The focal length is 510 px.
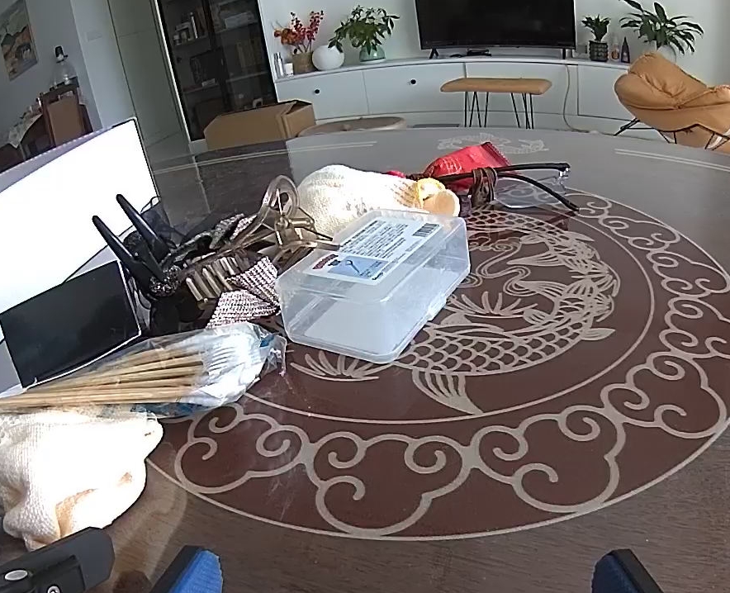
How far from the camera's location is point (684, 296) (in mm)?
227

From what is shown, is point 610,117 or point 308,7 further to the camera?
point 308,7

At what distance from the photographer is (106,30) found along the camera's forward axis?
11.970 feet

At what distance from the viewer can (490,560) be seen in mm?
127

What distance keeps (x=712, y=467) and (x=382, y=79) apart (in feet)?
9.782

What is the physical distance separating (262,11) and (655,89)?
2.437 m

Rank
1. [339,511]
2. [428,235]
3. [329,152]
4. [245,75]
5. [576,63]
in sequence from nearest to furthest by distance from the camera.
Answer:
[339,511]
[428,235]
[329,152]
[576,63]
[245,75]

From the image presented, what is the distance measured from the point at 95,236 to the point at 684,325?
0.461m

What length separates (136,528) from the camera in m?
0.156

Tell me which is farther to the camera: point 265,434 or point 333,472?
point 265,434

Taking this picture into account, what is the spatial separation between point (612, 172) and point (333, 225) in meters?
0.260

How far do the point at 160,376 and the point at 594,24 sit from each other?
3.000m

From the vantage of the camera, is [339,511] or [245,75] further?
[245,75]

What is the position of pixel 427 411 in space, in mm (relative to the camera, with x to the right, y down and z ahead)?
(23, 43, 184)

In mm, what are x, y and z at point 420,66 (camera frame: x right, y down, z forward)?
(286, -1328, 2683)

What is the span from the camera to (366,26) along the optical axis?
111.40 inches

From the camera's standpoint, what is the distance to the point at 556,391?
18.2 centimetres

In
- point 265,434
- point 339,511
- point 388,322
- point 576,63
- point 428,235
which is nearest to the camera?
point 339,511

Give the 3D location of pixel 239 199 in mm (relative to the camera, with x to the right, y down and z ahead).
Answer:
(-116, -94, 461)

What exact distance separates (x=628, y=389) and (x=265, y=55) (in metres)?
3.440

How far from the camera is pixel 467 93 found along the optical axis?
261.0 cm

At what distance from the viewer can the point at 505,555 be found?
12.7 cm

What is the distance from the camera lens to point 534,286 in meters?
0.250
